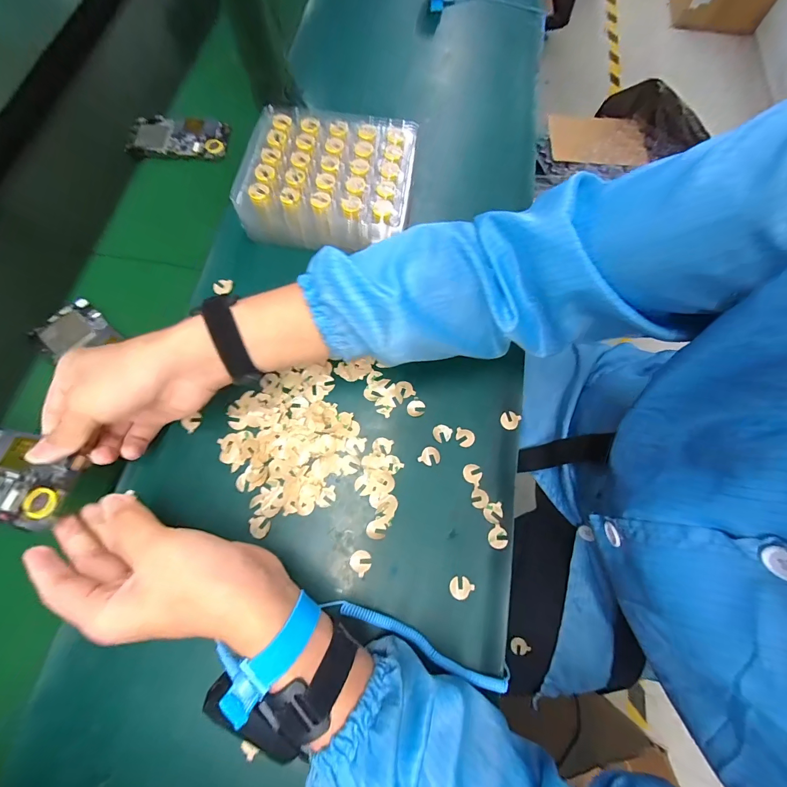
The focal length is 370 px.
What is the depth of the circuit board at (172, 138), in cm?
48.7
